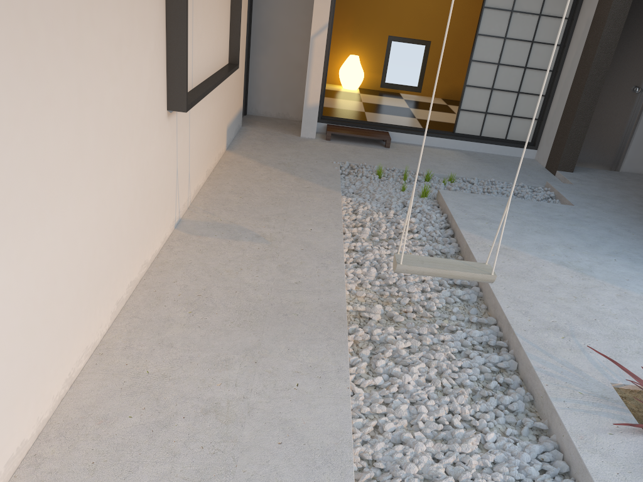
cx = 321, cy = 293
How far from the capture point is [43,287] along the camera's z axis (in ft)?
5.88

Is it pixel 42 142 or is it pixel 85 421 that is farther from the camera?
pixel 85 421

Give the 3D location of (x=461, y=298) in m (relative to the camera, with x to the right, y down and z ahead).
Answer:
(0.81, 0.03, 3.22)

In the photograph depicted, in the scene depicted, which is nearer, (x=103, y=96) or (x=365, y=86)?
(x=103, y=96)

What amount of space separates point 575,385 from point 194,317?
174 cm

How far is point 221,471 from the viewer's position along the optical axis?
6.03 ft

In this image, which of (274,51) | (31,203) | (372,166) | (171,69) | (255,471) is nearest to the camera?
(31,203)

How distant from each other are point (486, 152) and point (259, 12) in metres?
3.02

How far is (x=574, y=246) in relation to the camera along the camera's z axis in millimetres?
3904

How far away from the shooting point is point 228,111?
511 cm

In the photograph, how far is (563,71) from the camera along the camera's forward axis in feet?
19.5

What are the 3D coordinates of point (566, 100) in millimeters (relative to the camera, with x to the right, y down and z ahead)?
(2554, -2013, 5790)

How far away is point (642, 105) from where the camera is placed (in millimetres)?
5825

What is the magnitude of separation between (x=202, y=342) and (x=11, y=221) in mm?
1059

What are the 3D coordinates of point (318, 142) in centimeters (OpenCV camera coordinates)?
(-4, -160, 588)

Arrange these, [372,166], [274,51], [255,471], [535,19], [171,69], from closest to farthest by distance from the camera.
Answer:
[255,471], [171,69], [372,166], [535,19], [274,51]

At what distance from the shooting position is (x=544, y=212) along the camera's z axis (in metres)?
4.51

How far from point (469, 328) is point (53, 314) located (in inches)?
79.3

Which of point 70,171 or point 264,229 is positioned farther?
point 264,229

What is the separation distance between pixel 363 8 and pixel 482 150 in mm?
3377

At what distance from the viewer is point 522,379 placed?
2603mm

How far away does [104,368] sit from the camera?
7.32 ft

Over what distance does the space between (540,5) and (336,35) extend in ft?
11.3
